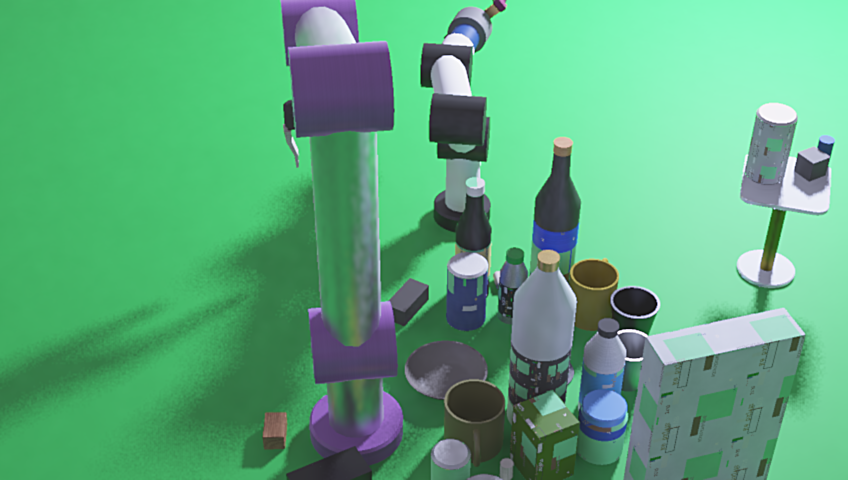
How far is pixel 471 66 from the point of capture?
2166 mm

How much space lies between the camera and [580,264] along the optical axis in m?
1.991

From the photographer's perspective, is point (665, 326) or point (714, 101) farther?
point (714, 101)

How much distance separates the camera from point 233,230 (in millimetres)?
2199

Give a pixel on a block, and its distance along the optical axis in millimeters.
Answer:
(409, 301), 1996 millimeters

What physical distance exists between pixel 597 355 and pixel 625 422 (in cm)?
10.5

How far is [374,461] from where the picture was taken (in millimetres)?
1753

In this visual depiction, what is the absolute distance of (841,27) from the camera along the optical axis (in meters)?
2.813

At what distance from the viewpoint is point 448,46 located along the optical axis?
2.138 m

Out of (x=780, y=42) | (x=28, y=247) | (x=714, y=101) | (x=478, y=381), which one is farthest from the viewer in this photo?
(x=780, y=42)

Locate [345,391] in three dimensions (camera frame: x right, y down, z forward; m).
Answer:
(-0.111, 0.215, 1.697)

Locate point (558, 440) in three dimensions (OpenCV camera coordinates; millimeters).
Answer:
(188, 280, 1675)

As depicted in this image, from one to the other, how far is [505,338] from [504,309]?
0.159 ft

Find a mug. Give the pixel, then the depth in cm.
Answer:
(475, 408), 181.4 cm

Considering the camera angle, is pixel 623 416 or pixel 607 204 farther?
pixel 607 204

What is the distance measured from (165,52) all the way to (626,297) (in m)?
1.293

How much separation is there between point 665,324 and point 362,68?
85.5cm

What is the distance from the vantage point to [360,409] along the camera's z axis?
1.720m

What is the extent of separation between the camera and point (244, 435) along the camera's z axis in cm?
180.4
